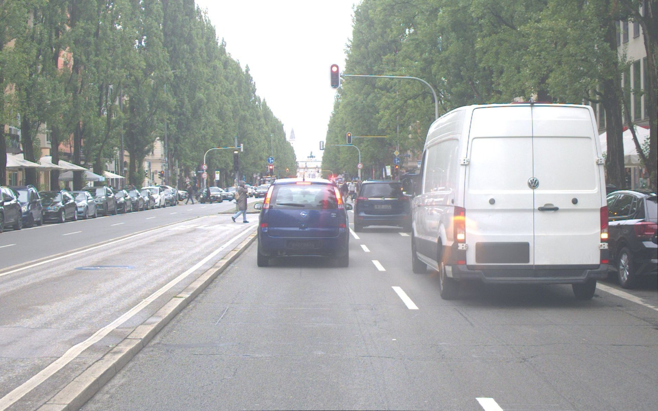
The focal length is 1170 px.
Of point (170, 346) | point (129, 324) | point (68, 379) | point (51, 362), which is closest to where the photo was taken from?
point (68, 379)

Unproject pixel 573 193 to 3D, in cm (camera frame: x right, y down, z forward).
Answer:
(300, -9, 1425)

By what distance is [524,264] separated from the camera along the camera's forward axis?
14.2 meters

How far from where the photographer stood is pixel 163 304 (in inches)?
543

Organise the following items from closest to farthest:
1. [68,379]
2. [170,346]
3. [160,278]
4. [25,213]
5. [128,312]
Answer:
[68,379], [170,346], [128,312], [160,278], [25,213]

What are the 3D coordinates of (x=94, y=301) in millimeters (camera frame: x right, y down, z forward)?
(-2798, 1193, 14139)

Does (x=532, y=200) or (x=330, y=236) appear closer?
(x=532, y=200)

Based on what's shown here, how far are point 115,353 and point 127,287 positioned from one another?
635 cm

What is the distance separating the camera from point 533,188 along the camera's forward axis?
561 inches

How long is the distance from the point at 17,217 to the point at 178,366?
1329 inches

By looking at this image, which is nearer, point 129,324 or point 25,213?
point 129,324

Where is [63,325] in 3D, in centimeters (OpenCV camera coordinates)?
(-264, 123, 1178)

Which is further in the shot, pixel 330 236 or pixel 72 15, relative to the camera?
pixel 72 15

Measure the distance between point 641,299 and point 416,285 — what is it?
3580 mm

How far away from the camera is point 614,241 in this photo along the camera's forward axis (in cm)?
1431

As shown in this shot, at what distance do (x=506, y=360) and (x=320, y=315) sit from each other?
370 centimetres

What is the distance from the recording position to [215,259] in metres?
21.6

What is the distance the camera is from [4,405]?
24.8 ft

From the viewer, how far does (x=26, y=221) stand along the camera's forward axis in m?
43.6

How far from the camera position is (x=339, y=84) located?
47.5m

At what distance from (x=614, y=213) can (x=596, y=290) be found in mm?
1233

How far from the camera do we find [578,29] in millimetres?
30911

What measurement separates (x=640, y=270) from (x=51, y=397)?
10.9 metres
